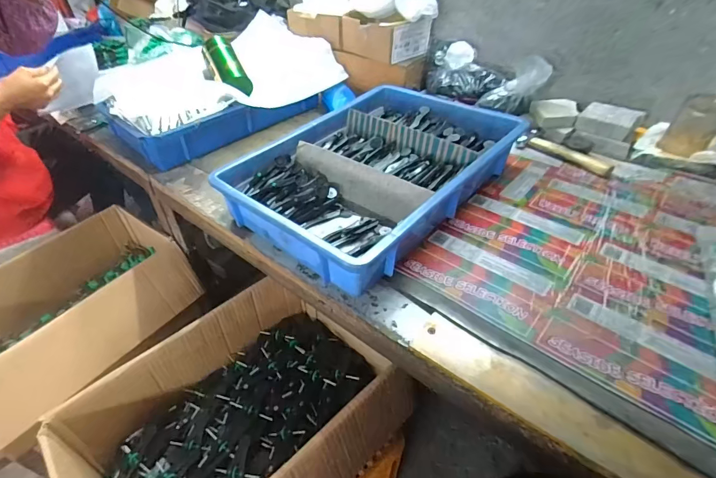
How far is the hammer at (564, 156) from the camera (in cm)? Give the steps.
Edges: (520, 137), (612, 170)
Actual size across the view ≈ 17.4 cm
Apparent size = √((612 - 520)² + (170 - 137)²) = 98 px
Focal length ≈ 390 px
Depth = focal length × actual size / apparent size = 390 × 17.4 / 98 = 69.2 cm
